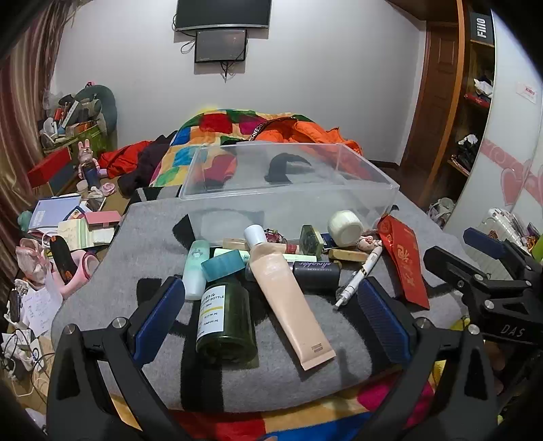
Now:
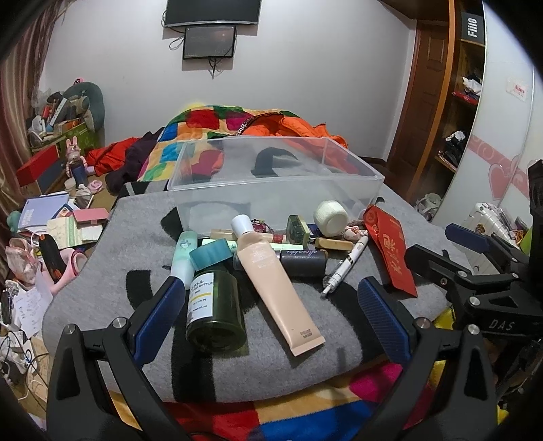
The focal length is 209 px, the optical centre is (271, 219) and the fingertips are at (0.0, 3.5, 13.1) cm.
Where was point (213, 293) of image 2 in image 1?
[224, 307]
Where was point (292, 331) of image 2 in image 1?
[303, 346]
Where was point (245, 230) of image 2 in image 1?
[258, 241]
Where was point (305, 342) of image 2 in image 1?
[315, 356]
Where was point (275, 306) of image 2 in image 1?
[286, 319]
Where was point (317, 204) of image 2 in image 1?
[332, 214]
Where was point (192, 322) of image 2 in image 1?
[202, 335]
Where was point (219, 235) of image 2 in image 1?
[232, 245]
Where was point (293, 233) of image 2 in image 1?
[306, 243]
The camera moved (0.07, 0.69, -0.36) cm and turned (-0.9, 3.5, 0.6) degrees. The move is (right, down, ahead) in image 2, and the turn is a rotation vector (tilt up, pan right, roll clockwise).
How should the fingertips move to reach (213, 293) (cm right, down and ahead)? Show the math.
In image 1: (224, 307)
Lens distortion: too large to triangulate
Depth ≈ 13.1 cm
Right of the camera ≈ -4.0 cm
Down from the camera ≈ 5.1 cm
Offset = (right, down, depth) - fingertips = (-4.0, 5.1, 13.1) - (0.0, 3.5, 13.1) = (-4.0, 1.6, 0.0) cm
Would the fingertips close on that exact spot? maybe
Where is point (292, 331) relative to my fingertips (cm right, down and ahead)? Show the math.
In image 1: (303, 346)
Lens distortion: too large to triangulate
Depth ≈ 13.4 cm
Right of the camera ≈ 1.5 cm
Down from the camera ≈ 8.1 cm
Offset = (right, down, depth) - fingertips = (1.5, 8.1, 13.4) - (0.0, 3.5, 13.1) = (1.5, 4.6, 0.3) cm
Would the fingertips close on that exact spot? no
